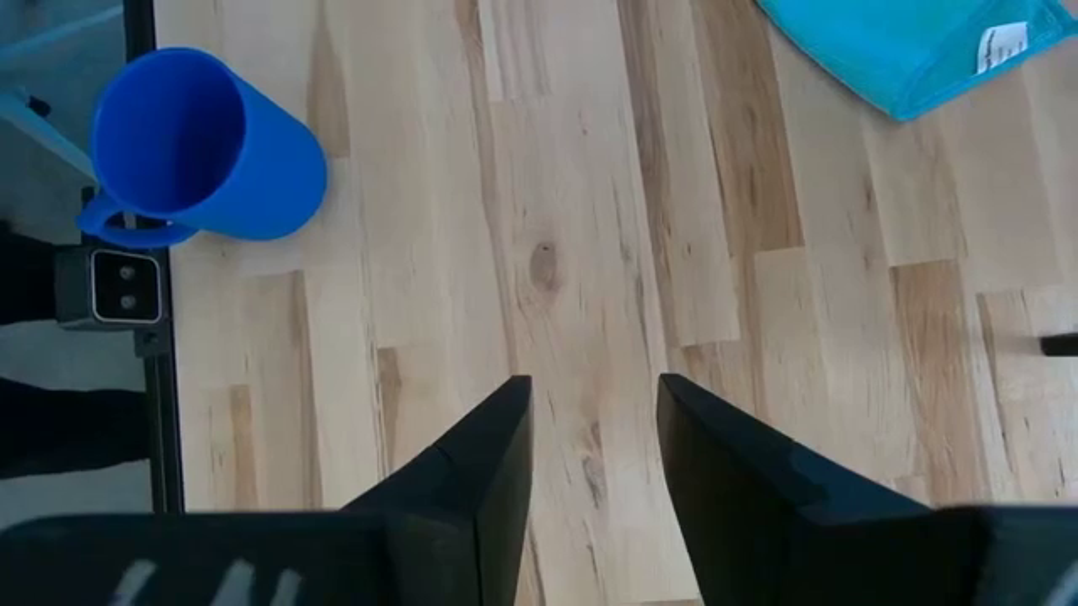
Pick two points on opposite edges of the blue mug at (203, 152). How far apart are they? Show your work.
Real size ≈ 8.8 cm
Edge pixels: (203, 51), (203, 229)
Size in the image = 229 − 51 = 178 px
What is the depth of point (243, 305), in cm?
35.5
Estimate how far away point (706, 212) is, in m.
0.329
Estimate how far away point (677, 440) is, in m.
0.091
